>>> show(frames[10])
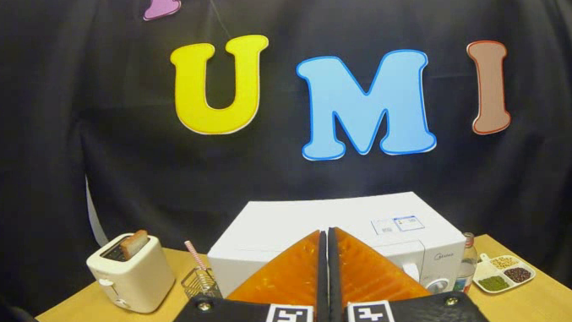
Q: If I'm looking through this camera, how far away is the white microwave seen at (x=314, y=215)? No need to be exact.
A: 561 mm.
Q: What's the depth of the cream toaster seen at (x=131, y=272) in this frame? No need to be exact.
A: 458 mm.
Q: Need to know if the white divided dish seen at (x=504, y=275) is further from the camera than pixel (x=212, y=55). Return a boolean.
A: False
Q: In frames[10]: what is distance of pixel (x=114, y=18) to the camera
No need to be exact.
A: 784 mm.
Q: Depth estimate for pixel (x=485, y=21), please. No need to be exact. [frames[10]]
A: 551 mm.
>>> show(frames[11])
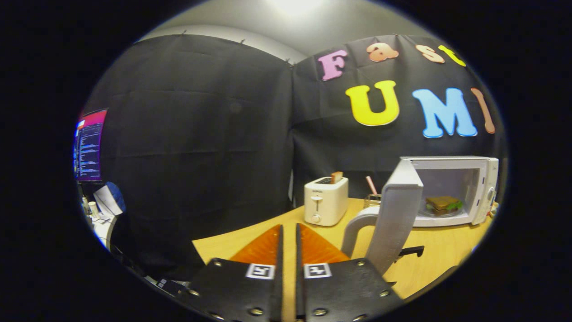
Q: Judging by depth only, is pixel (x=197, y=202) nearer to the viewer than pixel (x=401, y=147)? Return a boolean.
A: False
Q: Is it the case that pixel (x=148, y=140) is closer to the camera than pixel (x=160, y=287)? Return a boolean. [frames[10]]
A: False
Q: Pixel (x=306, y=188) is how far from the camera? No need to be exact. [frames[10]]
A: 721 mm.
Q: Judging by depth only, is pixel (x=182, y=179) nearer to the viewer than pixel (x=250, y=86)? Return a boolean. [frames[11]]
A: True
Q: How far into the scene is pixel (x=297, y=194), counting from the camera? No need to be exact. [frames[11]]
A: 1069 mm.
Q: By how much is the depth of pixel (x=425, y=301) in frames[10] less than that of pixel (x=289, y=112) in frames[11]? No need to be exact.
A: 971 mm.
